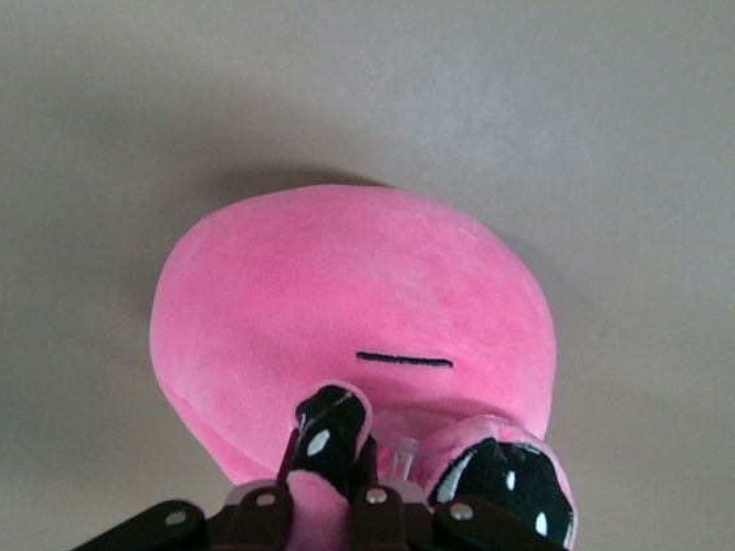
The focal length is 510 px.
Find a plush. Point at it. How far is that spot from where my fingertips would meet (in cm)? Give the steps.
Where the fingertips would meet: pixel (333, 457), depth: about 16.4 cm
Plush: pixel (339, 312), depth: about 18.5 cm
Ahead = object depth - fingertip depth = 18.5 - 16.4 = 2.1 cm
Right of the fingertips: about 0.1 cm
Down from the fingertips: about -4.5 cm
Distance = sqrt(ahead^2 + right^2 + down^2) = sqrt(2.1^2 + 0.1^2 + (-4.5)^2) = 5.0 cm
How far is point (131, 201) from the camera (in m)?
0.29
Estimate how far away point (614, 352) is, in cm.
32.6
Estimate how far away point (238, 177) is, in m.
0.28
